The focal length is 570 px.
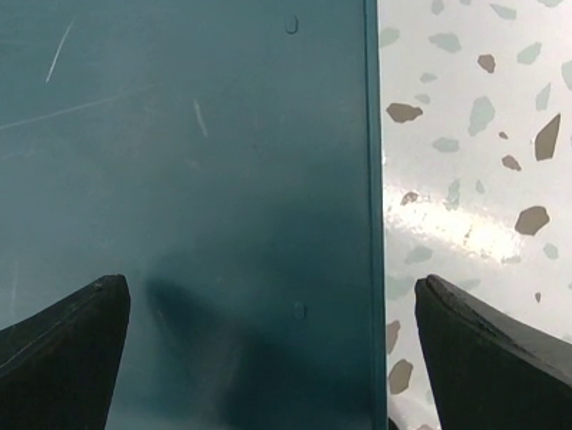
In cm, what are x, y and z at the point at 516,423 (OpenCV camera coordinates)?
(3.5, 3.2, 8.6)

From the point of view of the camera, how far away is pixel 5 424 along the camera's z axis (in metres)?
0.08

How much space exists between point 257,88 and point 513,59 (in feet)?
0.69

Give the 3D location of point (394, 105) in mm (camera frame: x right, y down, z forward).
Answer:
(60, -60, 313)

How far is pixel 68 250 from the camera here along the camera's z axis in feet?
0.52

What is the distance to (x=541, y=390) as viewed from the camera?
7.9 cm

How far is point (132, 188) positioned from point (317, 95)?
0.06 m

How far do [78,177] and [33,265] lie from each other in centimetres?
2.9

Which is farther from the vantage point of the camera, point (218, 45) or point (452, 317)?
point (218, 45)

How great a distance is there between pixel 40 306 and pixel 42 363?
71 mm

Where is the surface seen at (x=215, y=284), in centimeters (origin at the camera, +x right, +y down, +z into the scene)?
(-1.9, 1.9, 15.3)

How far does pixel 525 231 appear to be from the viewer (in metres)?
0.31

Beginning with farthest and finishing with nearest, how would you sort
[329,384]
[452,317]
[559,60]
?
[559,60]
[329,384]
[452,317]

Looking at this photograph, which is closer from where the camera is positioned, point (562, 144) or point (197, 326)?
point (197, 326)

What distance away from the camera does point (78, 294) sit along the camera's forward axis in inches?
4.89

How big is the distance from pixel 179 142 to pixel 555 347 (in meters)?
0.10

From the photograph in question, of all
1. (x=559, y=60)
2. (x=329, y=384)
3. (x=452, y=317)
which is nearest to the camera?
(x=452, y=317)

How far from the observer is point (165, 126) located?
6.07 inches

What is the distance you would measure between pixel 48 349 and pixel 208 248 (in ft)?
0.20

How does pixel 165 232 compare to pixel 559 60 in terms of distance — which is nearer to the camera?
pixel 165 232

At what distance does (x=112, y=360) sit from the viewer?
0.437ft

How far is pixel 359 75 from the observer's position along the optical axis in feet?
0.49

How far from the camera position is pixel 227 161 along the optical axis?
15.3 cm
